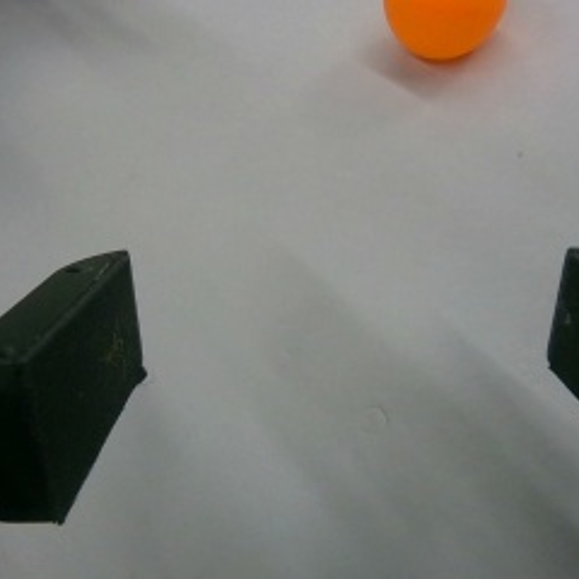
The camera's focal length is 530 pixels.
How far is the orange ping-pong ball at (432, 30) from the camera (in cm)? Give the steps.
True size: about 3.2 cm
Edges: (392, 30), (493, 30)
Size in the image = 493 - 392 = 101 px
Depth = focal length * true size / size in the image = 530 * 3.2 / 101 = 16.8 cm
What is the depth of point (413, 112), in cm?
17.4
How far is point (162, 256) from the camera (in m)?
0.167
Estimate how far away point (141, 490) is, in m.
0.131
